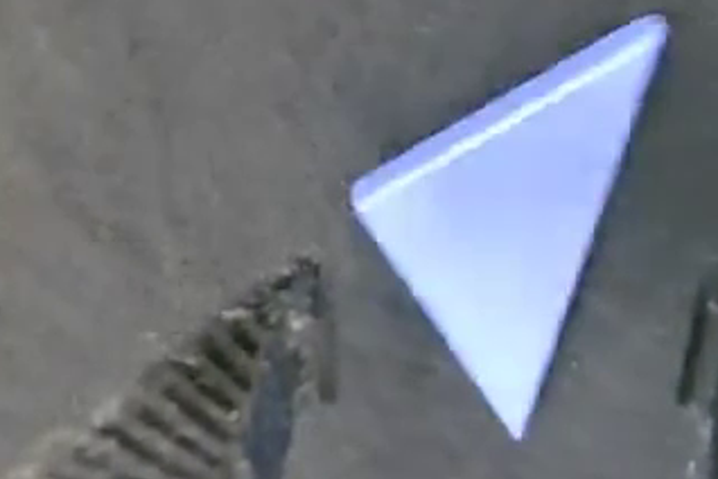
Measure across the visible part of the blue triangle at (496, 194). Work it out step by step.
Actual size ≈ 3.1 cm
Edge pixels: (395, 158), (595, 230)
Apparent size = √((595 - 395)² + (230 - 158)²) = 213 px
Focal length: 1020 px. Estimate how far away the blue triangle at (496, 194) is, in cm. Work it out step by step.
Depth = focal length × actual size / apparent size = 1020 × 3.1 / 213 = 14.8 cm
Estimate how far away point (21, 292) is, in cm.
15.5
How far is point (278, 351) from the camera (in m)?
0.110
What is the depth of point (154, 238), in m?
0.152
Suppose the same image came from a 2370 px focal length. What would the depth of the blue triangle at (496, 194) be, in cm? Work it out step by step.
Depth = focal length × actual size / apparent size = 2370 × 3.1 / 213 = 34.5 cm
